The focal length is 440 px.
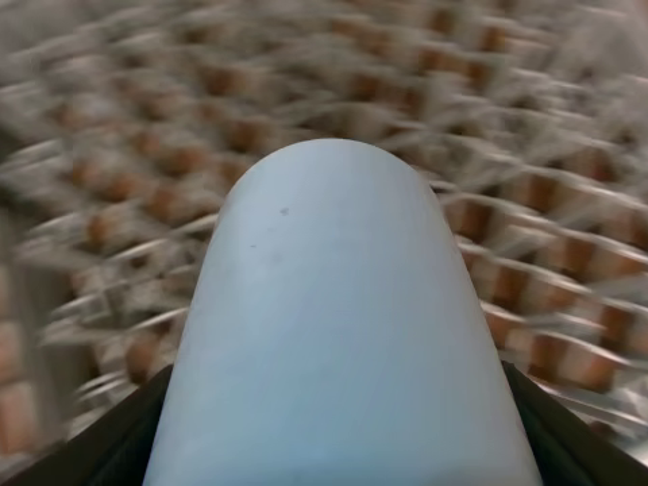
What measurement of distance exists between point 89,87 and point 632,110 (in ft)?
1.397

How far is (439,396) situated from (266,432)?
0.026 metres

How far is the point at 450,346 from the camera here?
75 millimetres

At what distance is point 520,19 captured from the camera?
1.105 ft

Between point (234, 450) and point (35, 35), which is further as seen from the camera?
point (35, 35)

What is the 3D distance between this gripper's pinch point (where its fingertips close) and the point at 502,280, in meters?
0.260

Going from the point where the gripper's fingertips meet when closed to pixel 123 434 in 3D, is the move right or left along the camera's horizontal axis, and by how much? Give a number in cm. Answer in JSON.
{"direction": "left", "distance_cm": 3.5}

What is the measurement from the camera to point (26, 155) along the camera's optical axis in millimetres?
350

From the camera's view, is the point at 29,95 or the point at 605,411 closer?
the point at 605,411

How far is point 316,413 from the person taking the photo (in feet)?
0.205

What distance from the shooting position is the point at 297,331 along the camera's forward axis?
7.1 centimetres

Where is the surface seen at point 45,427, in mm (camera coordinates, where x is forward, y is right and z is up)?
(270, -172, -114)

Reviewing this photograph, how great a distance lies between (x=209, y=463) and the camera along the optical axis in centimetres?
6.1

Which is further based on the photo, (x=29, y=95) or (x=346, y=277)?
(x=29, y=95)

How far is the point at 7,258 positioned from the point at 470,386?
33.2 centimetres

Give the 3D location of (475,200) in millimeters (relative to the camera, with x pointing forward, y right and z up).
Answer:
(328, 114, 32)

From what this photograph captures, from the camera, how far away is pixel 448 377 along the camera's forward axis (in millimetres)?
70

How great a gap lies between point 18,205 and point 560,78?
424 millimetres

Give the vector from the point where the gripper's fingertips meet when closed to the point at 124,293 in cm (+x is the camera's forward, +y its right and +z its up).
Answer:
(22.9, -14.7, -0.3)

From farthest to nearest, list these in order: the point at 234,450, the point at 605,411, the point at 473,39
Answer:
the point at 473,39, the point at 605,411, the point at 234,450

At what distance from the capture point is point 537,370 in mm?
308

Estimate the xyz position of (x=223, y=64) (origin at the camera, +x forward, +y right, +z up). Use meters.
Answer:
(0.357, -0.082, 0.146)

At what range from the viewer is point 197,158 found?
0.346m

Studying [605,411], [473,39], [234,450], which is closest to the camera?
[234,450]

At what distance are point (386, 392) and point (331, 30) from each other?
0.357m

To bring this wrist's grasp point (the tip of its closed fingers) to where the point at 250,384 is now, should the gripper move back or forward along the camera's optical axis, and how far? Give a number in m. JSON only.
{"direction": "back", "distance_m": 0.028}

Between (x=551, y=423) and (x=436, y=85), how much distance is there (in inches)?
12.26
